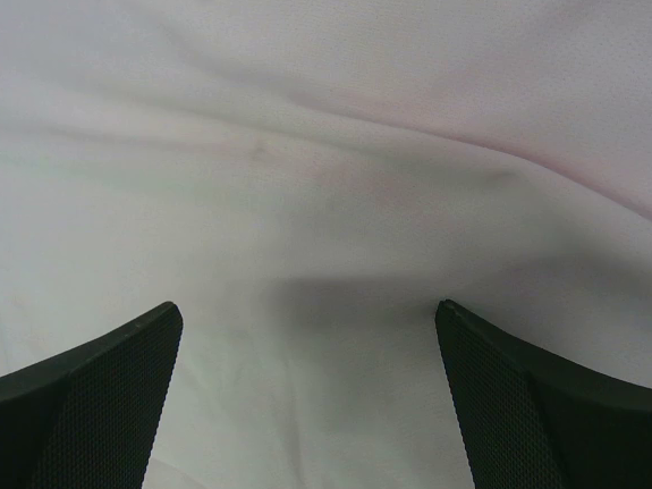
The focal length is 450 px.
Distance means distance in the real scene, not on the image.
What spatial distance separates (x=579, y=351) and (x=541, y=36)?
93 millimetres

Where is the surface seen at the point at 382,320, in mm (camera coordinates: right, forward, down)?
(20, 160, 27)

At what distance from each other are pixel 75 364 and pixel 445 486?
0.439 feet

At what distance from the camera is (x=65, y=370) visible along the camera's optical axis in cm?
8.9

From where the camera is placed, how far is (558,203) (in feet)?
0.429

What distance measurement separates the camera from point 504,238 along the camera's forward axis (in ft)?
0.455

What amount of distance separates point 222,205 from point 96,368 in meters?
0.097

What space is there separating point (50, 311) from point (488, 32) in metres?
0.248

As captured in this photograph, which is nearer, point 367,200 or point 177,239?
point 367,200

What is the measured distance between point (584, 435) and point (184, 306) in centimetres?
16.9

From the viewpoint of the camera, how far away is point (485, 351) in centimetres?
10.5

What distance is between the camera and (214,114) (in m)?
0.176

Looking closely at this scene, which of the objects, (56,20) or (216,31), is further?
(56,20)

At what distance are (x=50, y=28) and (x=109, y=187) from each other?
0.260 feet

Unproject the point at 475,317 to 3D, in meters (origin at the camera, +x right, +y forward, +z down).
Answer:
(0.043, 0.126, 0.021)

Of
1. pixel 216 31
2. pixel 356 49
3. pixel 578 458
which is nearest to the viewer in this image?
pixel 578 458

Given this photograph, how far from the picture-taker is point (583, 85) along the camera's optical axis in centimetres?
12.3

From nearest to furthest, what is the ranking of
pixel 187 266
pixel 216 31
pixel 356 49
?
pixel 356 49 < pixel 216 31 < pixel 187 266

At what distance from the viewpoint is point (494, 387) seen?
0.100 meters

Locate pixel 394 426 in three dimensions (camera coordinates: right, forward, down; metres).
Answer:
(0.025, 0.165, 0.068)

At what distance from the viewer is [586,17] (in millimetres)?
121

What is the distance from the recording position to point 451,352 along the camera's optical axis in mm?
134

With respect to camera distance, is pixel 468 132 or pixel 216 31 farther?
pixel 216 31
